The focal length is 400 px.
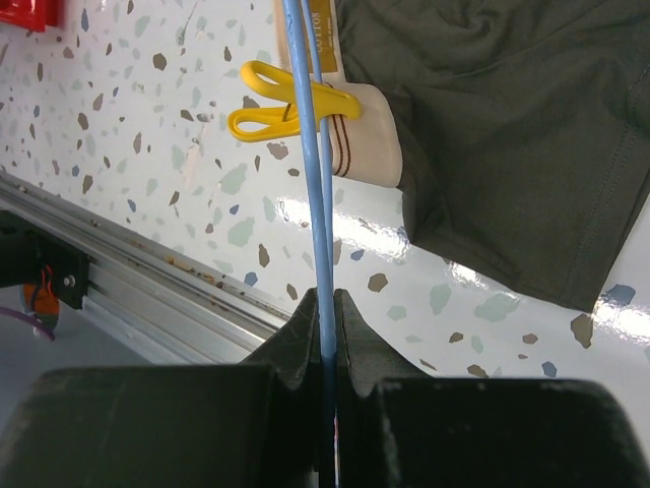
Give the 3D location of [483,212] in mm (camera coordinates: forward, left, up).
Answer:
(240, -91, 22)

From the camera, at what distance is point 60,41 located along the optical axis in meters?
0.43

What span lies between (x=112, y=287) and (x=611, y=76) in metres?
0.47

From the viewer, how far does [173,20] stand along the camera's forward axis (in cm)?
34.5

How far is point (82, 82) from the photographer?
16.53 inches

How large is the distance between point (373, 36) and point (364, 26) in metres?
0.01

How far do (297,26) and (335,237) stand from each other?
21.4 centimetres

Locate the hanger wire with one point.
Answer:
(313,204)

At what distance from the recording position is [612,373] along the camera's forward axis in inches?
8.69

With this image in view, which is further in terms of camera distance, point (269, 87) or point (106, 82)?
point (106, 82)

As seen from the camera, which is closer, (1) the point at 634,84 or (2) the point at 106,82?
(1) the point at 634,84

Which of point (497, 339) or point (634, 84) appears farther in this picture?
point (497, 339)

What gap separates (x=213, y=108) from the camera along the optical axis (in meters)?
0.34

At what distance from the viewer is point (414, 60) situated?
0.24 metres

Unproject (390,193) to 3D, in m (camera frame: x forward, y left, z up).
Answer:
(0.270, -0.039, 0.038)

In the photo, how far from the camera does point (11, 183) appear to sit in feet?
1.73

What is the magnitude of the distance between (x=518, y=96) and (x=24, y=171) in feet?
1.88

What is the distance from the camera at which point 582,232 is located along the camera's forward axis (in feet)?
0.71
